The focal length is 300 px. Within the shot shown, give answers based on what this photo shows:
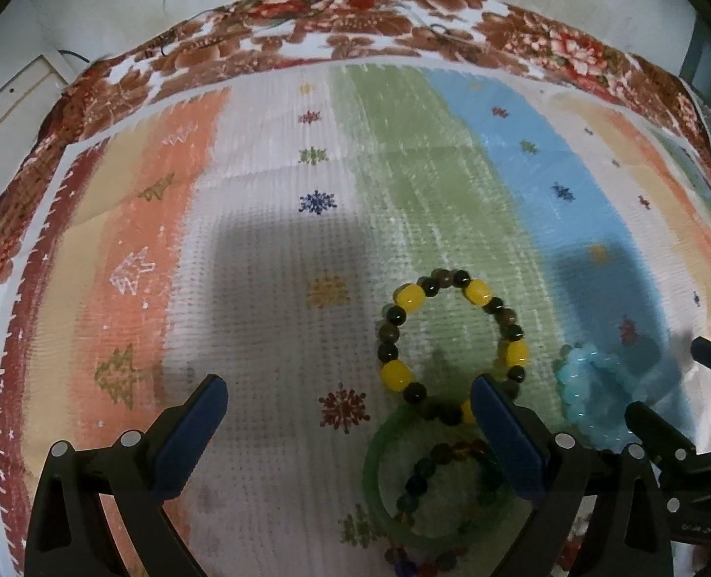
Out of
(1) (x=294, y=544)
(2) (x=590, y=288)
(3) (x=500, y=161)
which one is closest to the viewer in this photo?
(1) (x=294, y=544)

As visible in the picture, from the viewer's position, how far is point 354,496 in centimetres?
10.7

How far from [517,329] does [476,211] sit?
0.265 feet

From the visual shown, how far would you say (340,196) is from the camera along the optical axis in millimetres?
182

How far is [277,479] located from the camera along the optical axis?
0.361 ft

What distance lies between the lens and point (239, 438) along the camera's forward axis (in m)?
0.118

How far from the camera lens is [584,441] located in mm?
109

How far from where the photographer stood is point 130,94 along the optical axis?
31.5cm

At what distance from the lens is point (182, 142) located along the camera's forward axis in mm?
226

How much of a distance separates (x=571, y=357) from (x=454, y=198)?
0.401 ft

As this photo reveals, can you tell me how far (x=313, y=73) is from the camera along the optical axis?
279 millimetres

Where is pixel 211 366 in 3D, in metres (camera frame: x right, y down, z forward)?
(-0.072, 0.039, 0.133)

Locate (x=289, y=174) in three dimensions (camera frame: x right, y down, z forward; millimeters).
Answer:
(-46, -79, 193)

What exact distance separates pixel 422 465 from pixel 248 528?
8.6 cm

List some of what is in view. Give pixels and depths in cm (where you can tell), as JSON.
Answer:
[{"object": "green ring bangle", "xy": [373, 490]}, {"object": "striped cloth", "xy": [270, 246], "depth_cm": 16.5}, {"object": "pale blue bead bracelet", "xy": [586, 387]}]

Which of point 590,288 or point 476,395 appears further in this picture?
point 590,288

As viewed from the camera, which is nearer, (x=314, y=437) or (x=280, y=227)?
(x=314, y=437)

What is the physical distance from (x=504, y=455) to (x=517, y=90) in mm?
403
